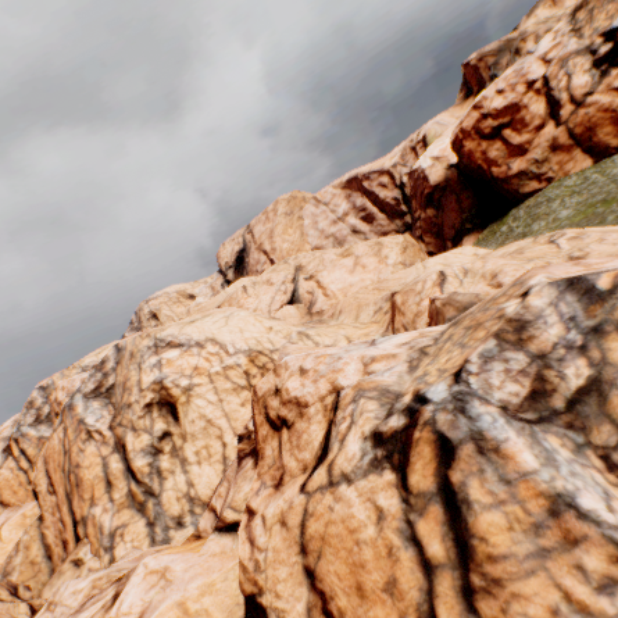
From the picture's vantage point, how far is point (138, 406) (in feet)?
81.1

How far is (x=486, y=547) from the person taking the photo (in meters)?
5.76

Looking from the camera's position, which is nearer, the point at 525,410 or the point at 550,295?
the point at 525,410

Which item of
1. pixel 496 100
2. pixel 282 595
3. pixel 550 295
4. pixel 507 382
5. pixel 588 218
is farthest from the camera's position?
pixel 496 100

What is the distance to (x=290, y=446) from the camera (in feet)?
35.4

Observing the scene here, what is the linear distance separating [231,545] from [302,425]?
18.3 feet

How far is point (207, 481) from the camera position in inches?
911

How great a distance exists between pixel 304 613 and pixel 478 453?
16.0 feet

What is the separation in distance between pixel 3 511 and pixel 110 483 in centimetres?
2210

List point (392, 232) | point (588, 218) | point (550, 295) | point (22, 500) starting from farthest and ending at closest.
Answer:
point (392, 232)
point (22, 500)
point (588, 218)
point (550, 295)

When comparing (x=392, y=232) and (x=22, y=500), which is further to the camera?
(x=392, y=232)

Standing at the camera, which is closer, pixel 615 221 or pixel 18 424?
pixel 615 221

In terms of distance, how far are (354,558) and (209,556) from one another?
7.64m

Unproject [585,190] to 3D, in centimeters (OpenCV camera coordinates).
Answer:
(2195, -913, 3729)

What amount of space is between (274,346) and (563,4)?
197ft

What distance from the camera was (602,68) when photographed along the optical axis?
38.7 metres

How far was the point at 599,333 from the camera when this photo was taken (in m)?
6.96

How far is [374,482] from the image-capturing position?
7.66m

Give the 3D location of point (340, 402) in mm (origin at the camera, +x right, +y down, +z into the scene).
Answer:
(695, 2087, 9639)

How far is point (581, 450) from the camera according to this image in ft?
20.9

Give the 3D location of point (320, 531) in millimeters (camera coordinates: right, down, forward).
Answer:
(209, 4278, 8104)

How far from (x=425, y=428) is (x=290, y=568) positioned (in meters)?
4.22

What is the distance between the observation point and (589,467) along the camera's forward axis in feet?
20.1
